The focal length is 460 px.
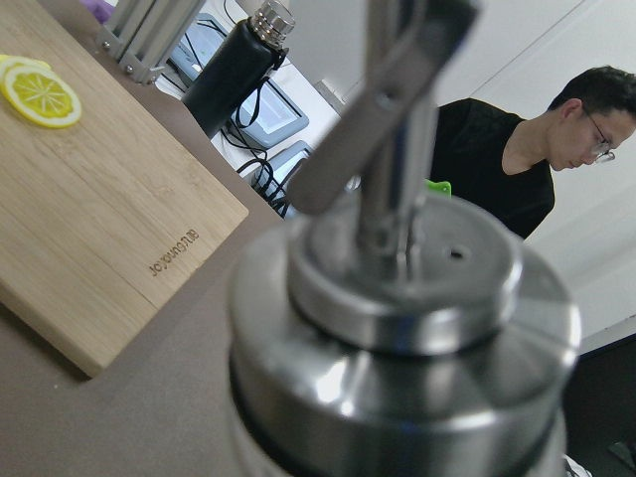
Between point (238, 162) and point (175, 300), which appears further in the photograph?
point (238, 162)

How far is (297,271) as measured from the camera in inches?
5.37

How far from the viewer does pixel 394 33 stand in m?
0.103

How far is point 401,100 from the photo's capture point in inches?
4.20

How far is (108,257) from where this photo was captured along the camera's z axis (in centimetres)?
34.0

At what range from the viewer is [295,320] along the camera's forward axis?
135 mm

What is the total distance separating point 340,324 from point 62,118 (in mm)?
348

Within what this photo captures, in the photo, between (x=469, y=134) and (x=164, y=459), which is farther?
(x=469, y=134)

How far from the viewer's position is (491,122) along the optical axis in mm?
1295

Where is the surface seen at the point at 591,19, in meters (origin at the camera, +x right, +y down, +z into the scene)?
(1.142, -0.913, 1.915)

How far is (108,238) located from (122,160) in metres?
0.089

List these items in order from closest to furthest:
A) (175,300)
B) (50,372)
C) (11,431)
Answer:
1. (11,431)
2. (50,372)
3. (175,300)

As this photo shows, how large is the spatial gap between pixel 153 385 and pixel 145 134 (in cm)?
24.1

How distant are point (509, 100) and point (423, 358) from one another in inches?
90.48

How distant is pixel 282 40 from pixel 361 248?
0.553m

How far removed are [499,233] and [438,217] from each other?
0.065 feet

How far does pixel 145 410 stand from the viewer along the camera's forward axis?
0.312m

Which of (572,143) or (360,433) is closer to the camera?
(360,433)

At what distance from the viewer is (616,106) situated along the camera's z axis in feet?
3.654

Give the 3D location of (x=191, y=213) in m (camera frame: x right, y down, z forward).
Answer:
(-0.119, -0.022, 0.427)

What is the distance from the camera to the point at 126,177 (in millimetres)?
396

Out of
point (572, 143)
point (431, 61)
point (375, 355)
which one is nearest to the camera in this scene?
point (431, 61)

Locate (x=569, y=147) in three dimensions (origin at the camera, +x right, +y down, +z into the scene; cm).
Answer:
(64.8, -23.2, 118.7)
